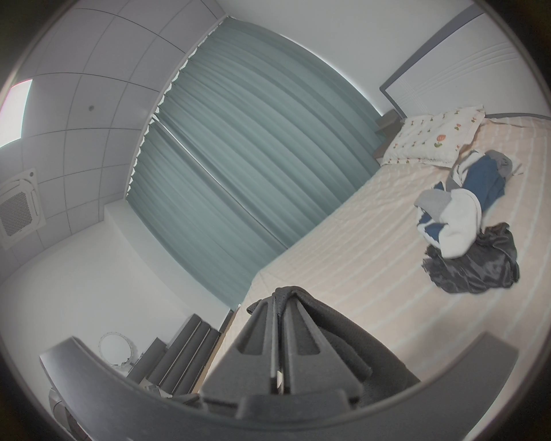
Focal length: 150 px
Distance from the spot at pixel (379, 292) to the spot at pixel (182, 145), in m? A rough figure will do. 2.2 m
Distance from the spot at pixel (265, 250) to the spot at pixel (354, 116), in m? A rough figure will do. 1.7 m
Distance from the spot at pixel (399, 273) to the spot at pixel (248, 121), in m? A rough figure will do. 1.6 m
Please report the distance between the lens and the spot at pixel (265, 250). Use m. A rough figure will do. 1.8 m
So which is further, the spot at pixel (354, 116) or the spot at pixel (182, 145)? the spot at pixel (182, 145)
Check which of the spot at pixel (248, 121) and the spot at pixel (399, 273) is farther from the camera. the spot at pixel (248, 121)
